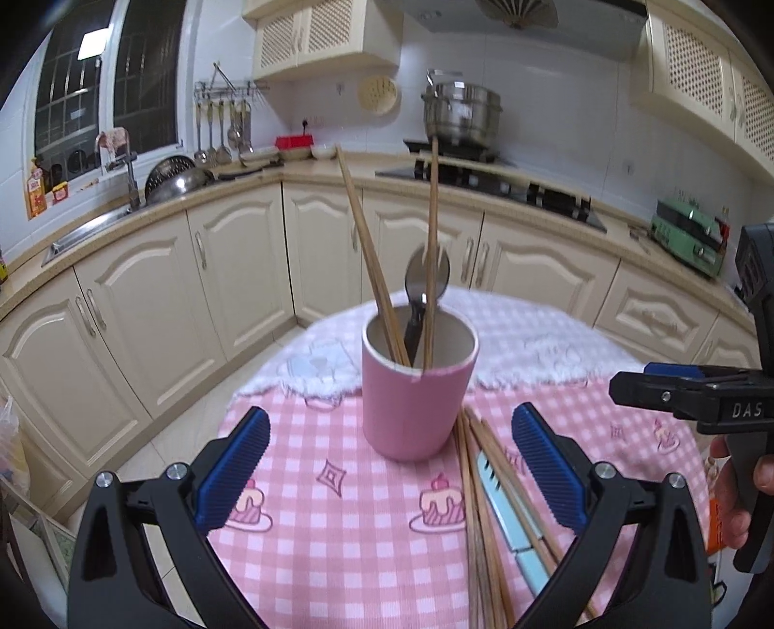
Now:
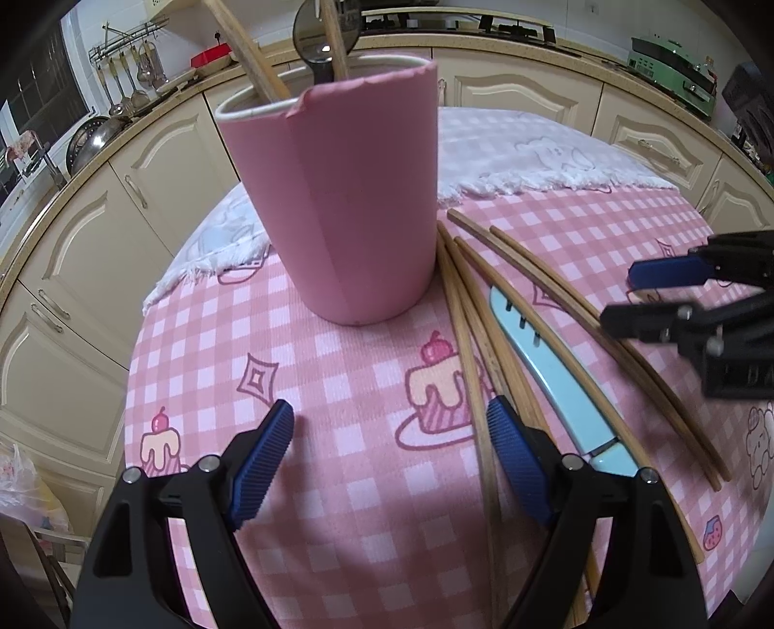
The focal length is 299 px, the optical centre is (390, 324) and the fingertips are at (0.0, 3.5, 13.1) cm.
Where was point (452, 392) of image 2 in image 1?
[444, 507]
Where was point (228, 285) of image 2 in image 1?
[313, 409]
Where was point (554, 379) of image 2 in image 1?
[501, 509]
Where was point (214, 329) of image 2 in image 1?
[301, 435]
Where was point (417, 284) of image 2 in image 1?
[438, 447]
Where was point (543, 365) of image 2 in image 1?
[497, 500]
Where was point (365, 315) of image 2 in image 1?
[404, 457]
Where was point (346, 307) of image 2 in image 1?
[394, 450]
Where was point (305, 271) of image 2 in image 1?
[383, 430]
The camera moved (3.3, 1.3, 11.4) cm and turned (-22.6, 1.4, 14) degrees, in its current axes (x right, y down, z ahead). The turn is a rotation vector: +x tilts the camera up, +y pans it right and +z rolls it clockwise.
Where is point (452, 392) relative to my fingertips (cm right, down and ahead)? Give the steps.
Same point in image 1: (444, 507)
Lens distortion: too large to triangulate
Estimated depth ≈ 12.7 cm
Right of the camera ≈ 2.8 cm
Down from the camera ≈ 3.0 cm
Offset = (right, down, depth) - fingertips = (2.8, 3.0, 12.7) - (0.0, 3.5, 13.1) = (2.8, -0.5, -0.4) cm
Would the fingertips close on that exact spot? maybe
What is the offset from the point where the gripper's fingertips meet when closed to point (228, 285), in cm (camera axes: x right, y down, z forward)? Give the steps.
Same point in image 1: (313, 409)
Lens distortion: too large to triangulate
Estimated depth ≈ 17.2 cm
Right of the camera ≈ -10.5 cm
Down from the camera ≈ -2.5 cm
Offset = (right, down, depth) - fingertips = (-10.5, -2.5, 17.2) - (0.0, 3.5, 13.1) = (-10.5, -6.0, 4.1) cm
Would the fingertips close on that exact spot? no
